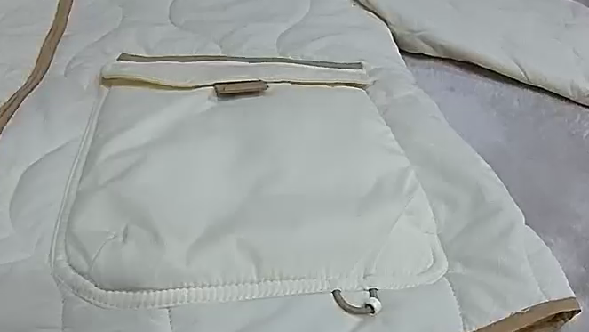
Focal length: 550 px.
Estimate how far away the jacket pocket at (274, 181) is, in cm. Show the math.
True size: about 12.9 cm
Edge pixels: (70, 181), (418, 181)
Size in pixels = 418 - 70 = 348 px
Distance from the camera = focal length * true size / size in pixels = 550 * 12.9 / 348 = 20.4 cm
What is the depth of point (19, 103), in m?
0.26
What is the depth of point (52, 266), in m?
0.17
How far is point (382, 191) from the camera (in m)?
0.18
